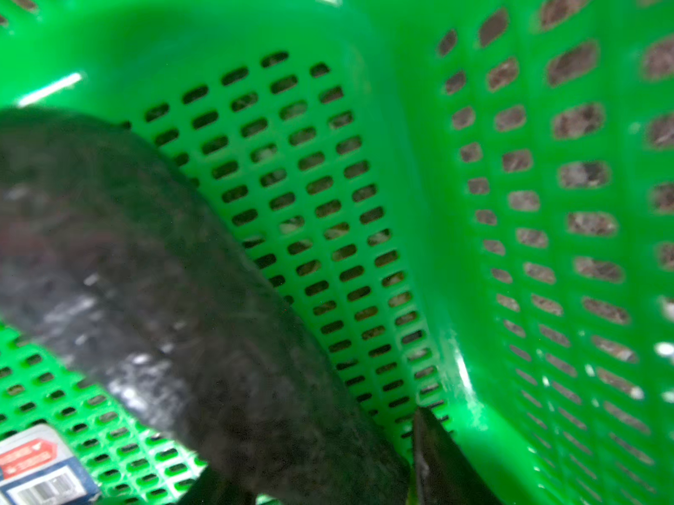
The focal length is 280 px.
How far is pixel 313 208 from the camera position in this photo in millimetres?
82

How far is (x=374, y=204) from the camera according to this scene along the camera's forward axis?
3.26 inches

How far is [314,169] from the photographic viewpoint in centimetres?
7.9

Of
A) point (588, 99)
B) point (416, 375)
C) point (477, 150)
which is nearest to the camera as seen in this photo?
point (588, 99)

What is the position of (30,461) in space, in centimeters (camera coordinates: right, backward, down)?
(-10.8, -9.7, 6.9)

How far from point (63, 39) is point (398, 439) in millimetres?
143

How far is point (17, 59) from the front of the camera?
2.63 inches

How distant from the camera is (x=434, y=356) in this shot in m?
0.096

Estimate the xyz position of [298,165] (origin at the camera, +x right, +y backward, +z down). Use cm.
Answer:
(-1.1, -8.0, -2.3)

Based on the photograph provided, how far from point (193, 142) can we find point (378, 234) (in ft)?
0.185

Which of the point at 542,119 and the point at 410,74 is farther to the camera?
the point at 410,74

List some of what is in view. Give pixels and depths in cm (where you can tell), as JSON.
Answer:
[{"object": "green basket", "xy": [416, 175], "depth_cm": 8.2}, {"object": "dark eggplant", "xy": [132, 283]}]

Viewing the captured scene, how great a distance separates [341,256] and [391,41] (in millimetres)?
53

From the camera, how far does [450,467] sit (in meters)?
0.065

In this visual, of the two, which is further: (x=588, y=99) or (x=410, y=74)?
(x=410, y=74)

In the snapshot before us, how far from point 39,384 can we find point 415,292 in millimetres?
128

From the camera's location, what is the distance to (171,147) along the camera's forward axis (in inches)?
2.98

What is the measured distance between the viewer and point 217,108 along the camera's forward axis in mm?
75
